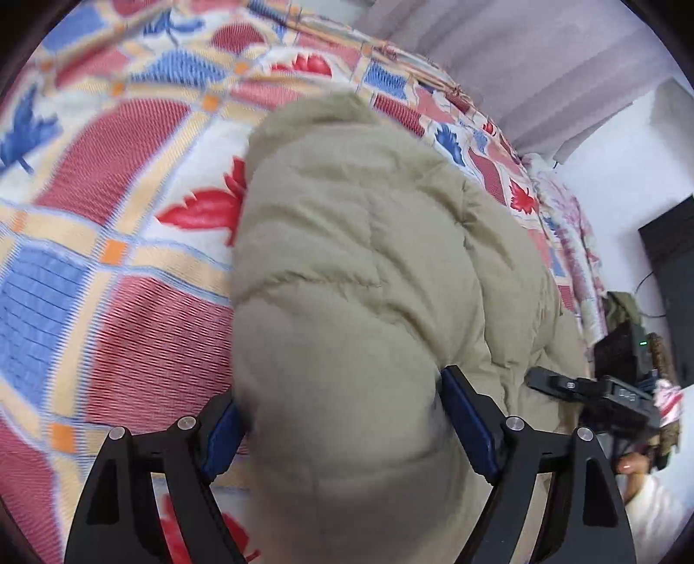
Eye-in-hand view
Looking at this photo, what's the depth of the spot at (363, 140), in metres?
That's 0.131 m.
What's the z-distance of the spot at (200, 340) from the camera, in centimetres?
It's roughly 14.7 cm from the lens.
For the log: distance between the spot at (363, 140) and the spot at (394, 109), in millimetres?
~280 mm
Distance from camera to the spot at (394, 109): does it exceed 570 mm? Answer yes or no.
No.
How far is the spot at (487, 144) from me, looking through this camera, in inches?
It's roughly 22.3 in from the lens.
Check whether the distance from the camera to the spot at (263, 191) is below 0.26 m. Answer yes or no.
Yes.
